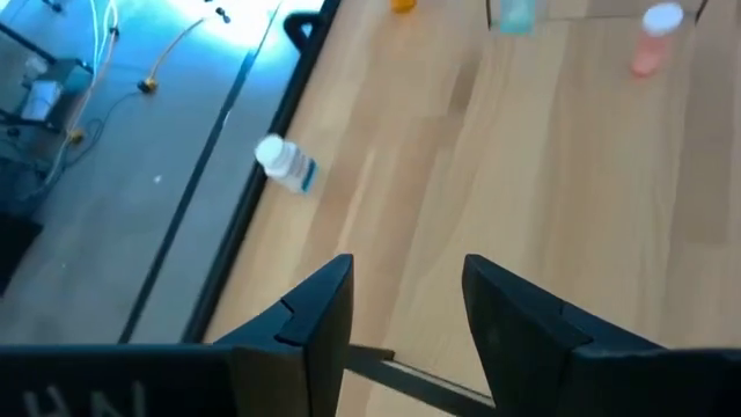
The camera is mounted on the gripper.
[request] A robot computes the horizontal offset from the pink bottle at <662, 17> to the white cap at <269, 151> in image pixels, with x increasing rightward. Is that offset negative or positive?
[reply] negative
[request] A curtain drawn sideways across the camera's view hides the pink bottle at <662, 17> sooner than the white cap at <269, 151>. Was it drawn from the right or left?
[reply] right
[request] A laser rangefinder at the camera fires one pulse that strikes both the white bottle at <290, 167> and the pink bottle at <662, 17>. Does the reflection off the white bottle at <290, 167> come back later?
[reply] yes
